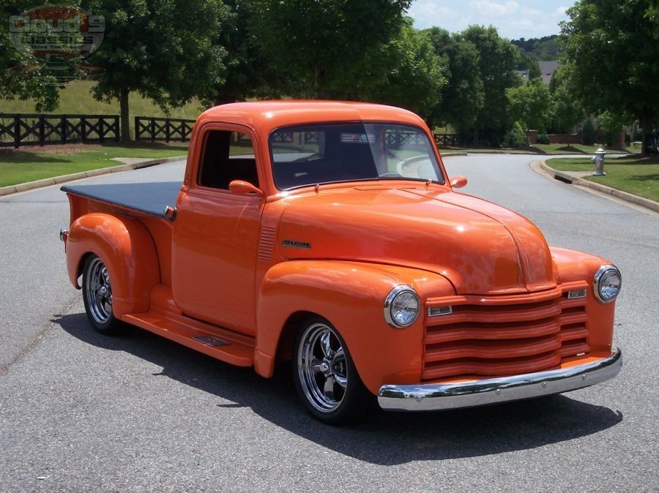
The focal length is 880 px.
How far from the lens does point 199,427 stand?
4996 mm

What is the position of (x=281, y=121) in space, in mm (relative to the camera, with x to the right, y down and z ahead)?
(-329, -860, 6000)

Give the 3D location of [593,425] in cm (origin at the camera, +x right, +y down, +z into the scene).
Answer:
(154, 104, 509)

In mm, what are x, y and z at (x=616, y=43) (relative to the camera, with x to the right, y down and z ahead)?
(12520, -8875, 38250)

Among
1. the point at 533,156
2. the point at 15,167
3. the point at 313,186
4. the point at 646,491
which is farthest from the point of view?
the point at 533,156

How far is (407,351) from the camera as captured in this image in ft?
15.0

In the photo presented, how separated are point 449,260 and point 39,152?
29.3 meters

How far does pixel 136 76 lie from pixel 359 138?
118ft

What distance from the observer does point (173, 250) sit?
6.51 metres

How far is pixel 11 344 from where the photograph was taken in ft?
22.6

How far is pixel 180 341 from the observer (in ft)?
20.2

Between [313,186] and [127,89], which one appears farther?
[127,89]

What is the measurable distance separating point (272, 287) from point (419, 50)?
59982 millimetres

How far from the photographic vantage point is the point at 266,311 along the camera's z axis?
5293 mm

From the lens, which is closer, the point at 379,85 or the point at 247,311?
the point at 247,311

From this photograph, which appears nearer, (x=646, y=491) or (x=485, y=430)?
(x=646, y=491)

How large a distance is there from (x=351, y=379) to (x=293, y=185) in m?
1.57

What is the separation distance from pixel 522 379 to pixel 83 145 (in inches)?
1374

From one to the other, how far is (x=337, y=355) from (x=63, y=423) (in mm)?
1637

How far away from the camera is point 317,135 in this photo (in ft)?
19.7

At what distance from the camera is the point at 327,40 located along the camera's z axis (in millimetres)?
36469

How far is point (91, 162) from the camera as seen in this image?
1152 inches

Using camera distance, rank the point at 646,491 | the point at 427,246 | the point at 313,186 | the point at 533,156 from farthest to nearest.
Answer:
the point at 533,156 > the point at 313,186 > the point at 427,246 > the point at 646,491
